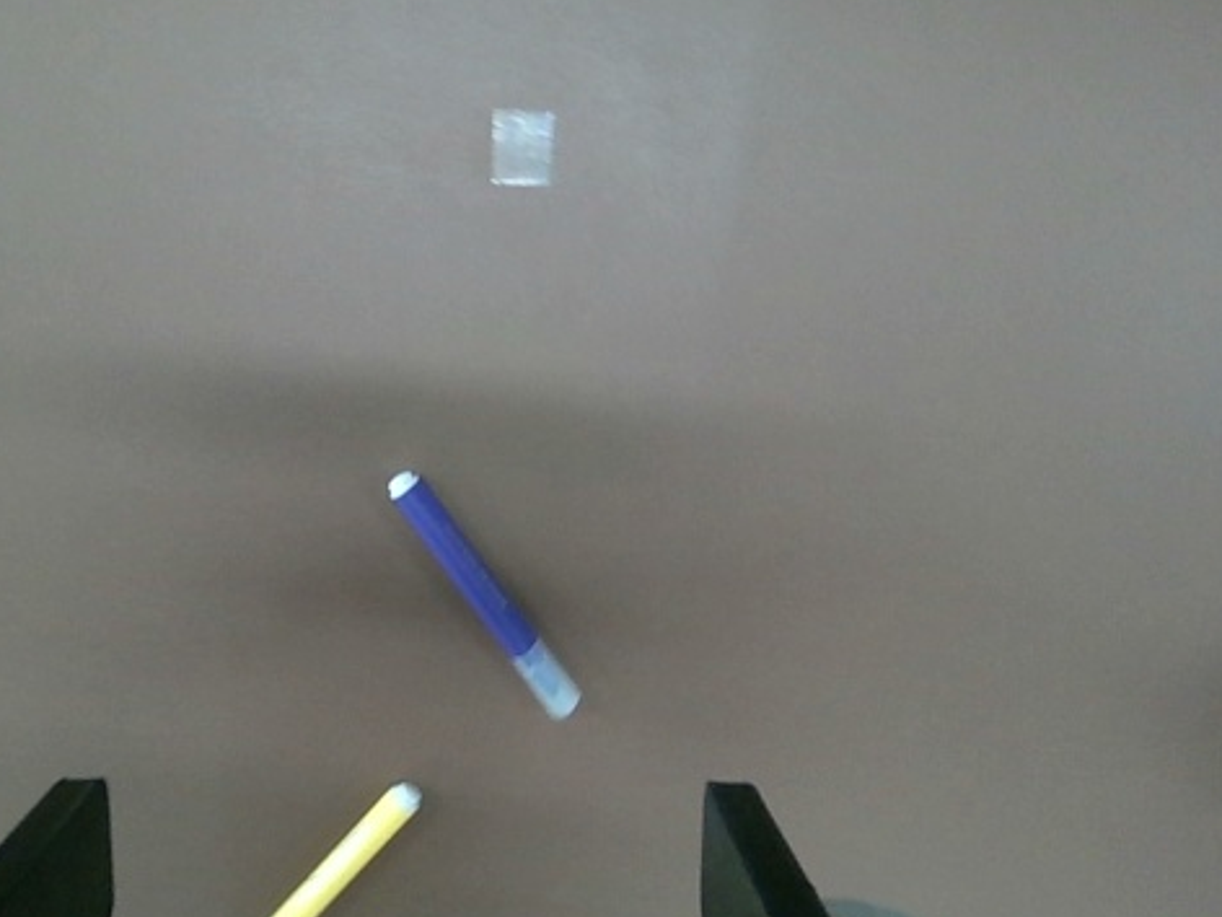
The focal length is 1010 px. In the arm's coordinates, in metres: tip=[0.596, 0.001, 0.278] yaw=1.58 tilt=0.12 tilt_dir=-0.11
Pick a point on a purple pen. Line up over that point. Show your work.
Purple pen: pixel (485, 594)
Spot straight below the gripper: (457, 435)
Offset right in the picture ≈ 0.011 m
Offset up in the picture ≈ -0.069 m
Picture right, in the arm's axes = (cos(yaw), sin(yaw)) = (cos(1.58), sin(1.58)) = (-0.009, 1.000)
Picture up, in the arm's axes = (-sin(yaw), cos(yaw)) = (-1.000, -0.009)
Move = offset right * picture right + offset up * picture up = 0.011 * (-0.009, 1.000) + (-0.069) * (-1.000, -0.009) = (0.069, 0.012) m
Target = tip + move = (0.596, 0.001) + (0.069, 0.012) = (0.665, 0.013) m
Length of the move = sqrt(0.069^2 + 0.012^2) = 0.070 m
Lined up before the move (within 0.02 m)? 0.070 >= 0.02, so no
